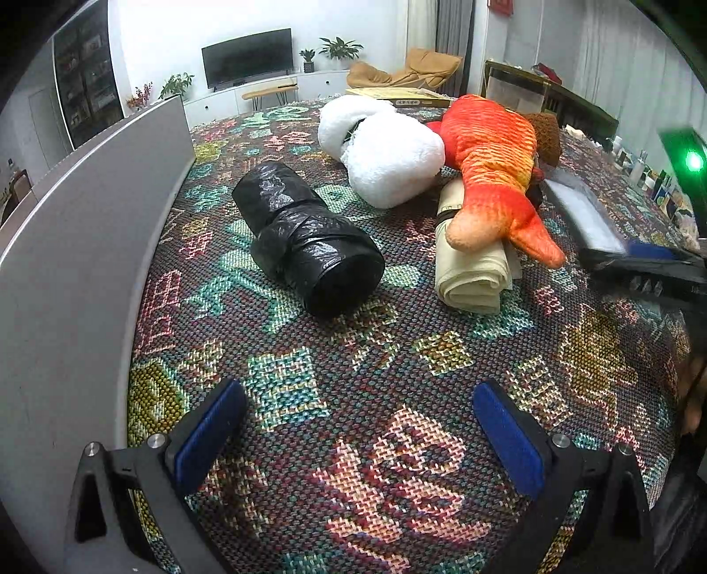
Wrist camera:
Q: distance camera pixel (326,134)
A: About 7.7 in from the camera.
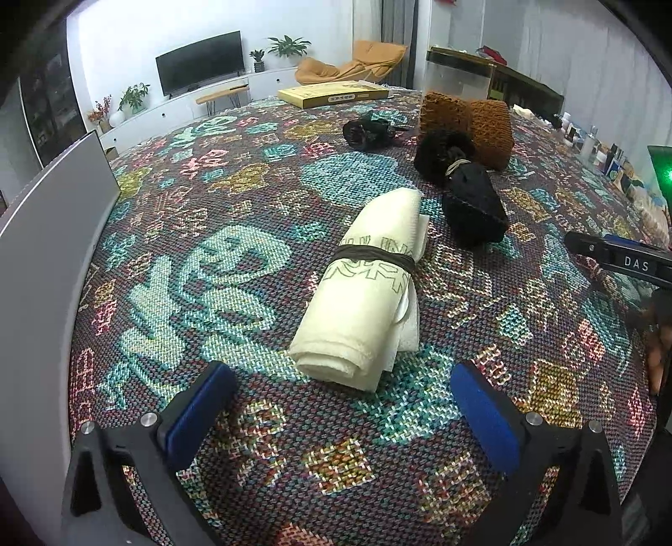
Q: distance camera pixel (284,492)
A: About 3.0 in from the camera.
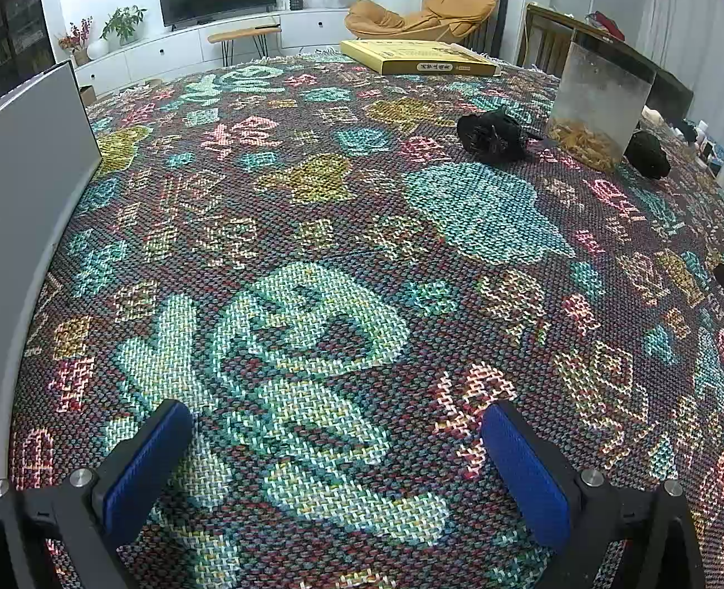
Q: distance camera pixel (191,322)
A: About 4.9 in from the camera.
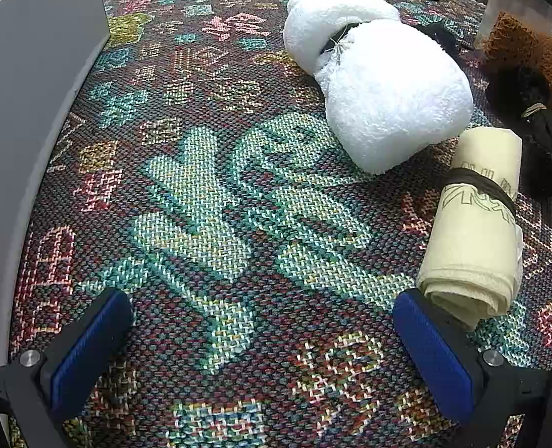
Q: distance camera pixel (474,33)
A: About 11.2 in from the camera.
